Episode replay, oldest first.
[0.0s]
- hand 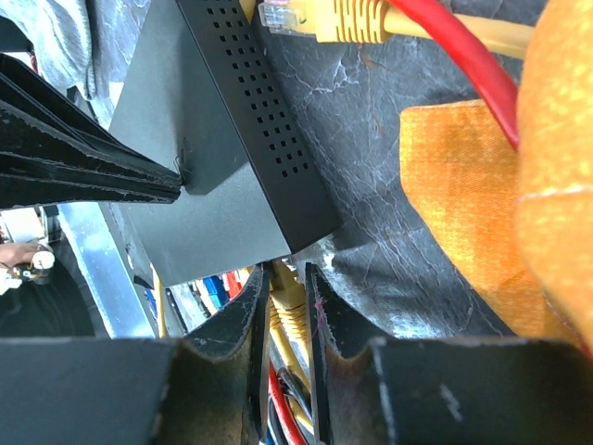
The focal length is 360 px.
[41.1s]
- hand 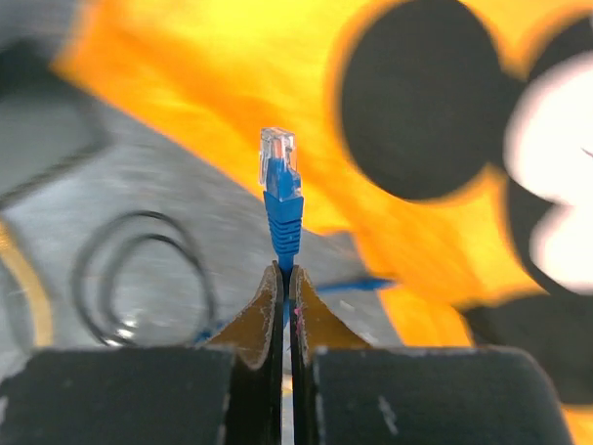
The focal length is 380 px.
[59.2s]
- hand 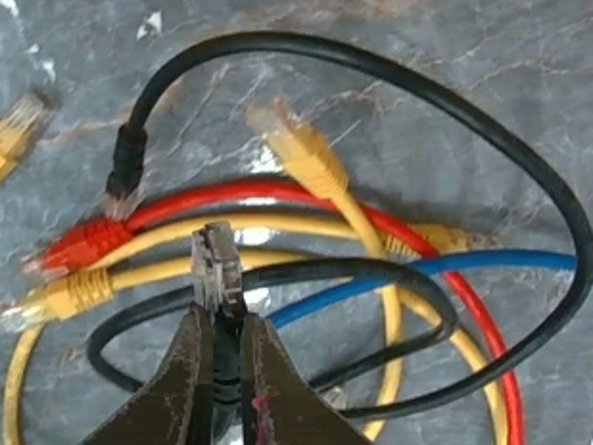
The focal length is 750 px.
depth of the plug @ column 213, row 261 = 0.142 m
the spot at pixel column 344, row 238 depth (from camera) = 0.280 m
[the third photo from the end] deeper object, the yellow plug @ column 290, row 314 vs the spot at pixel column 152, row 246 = the spot at pixel column 152, row 246
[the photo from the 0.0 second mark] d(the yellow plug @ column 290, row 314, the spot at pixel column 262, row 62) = 0.097 m
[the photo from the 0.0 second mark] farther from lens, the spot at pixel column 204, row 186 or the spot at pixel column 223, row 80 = the spot at pixel column 204, row 186
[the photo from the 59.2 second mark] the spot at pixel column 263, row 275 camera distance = 0.273 m
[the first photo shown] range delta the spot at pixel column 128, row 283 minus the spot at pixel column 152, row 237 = 0.234 m
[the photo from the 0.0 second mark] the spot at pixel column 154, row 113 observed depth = 0.160 m
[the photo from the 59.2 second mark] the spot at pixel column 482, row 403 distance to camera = 0.311 m
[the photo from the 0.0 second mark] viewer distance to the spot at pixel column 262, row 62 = 0.132 m
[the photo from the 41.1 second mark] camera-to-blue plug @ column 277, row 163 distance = 0.108 m
